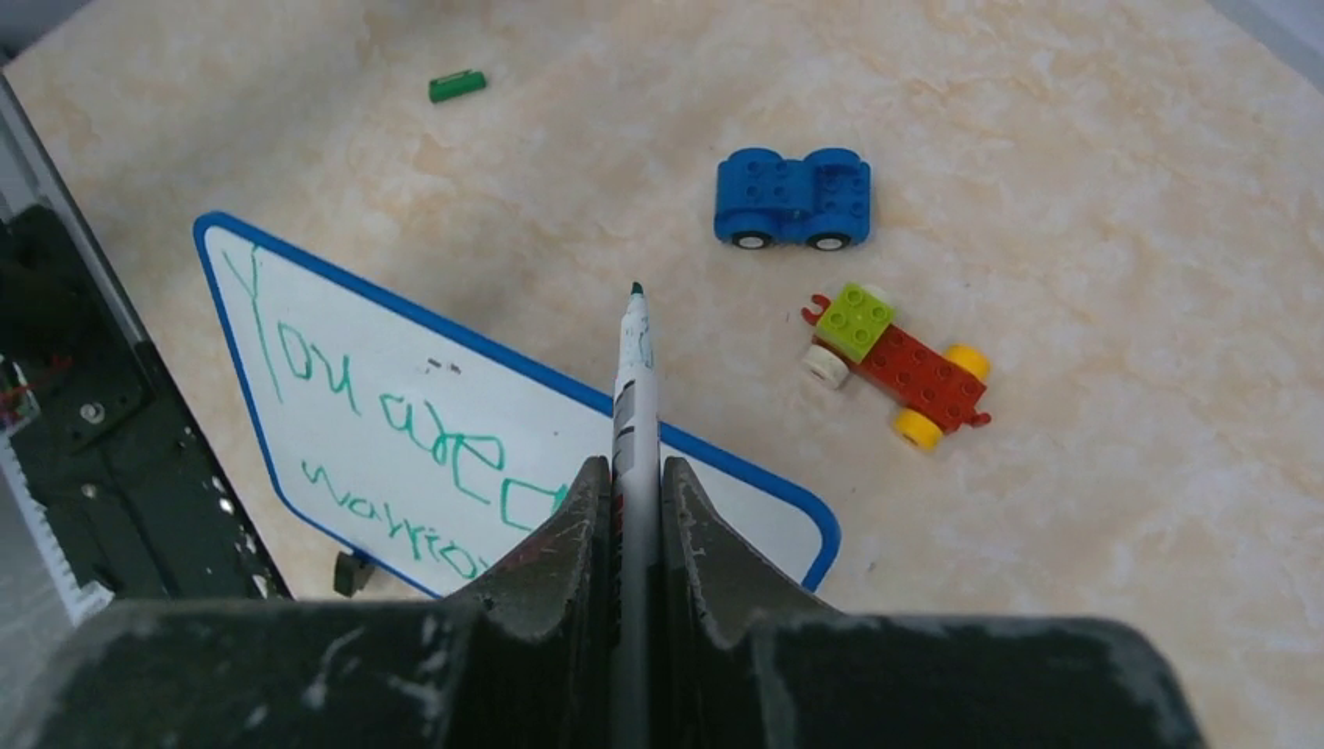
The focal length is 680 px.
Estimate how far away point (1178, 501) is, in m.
0.374
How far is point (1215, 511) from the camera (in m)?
0.371
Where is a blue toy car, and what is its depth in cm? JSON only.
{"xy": [792, 202], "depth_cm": 40.4}
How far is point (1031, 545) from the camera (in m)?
0.380
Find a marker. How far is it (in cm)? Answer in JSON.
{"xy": [636, 448], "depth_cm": 13.9}
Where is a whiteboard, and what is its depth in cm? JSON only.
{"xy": [430, 437], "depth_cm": 30.1}
